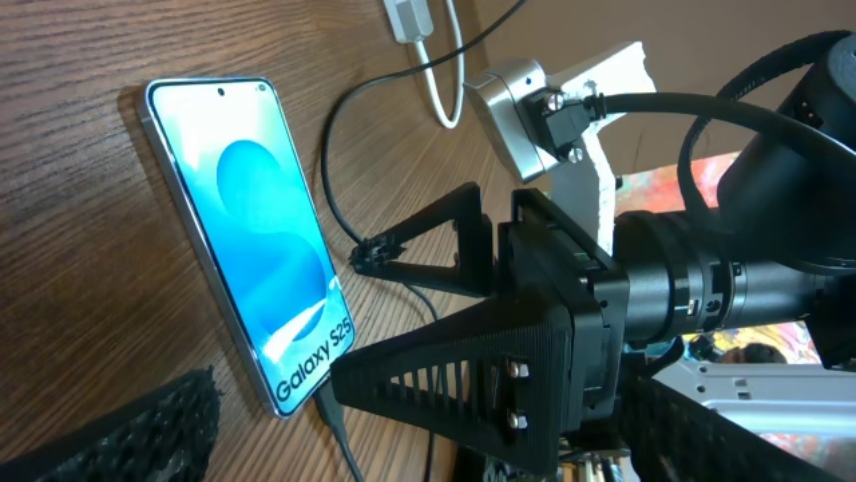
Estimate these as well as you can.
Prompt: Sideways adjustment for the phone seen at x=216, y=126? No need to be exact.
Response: Left 0.08 metres.

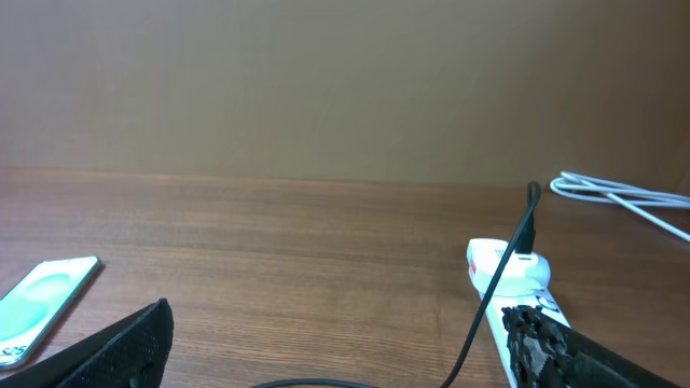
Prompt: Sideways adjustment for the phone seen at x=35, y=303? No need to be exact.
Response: Left 0.31 metres.

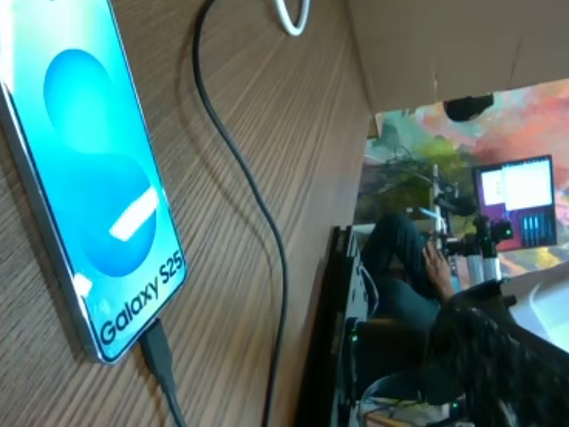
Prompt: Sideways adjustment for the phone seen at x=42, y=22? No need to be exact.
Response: Left 0.07 metres.

